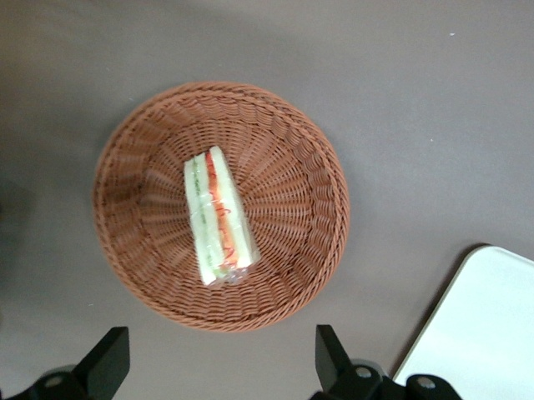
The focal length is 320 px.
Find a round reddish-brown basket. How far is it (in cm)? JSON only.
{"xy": [309, 251], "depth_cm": 40.3}
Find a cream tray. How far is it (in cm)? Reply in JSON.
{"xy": [488, 333], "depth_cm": 45.3}
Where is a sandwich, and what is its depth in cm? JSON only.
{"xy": [219, 217], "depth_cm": 32.5}
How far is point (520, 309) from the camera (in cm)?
44.3
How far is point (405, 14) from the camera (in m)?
0.367
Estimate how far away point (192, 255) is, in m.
0.420
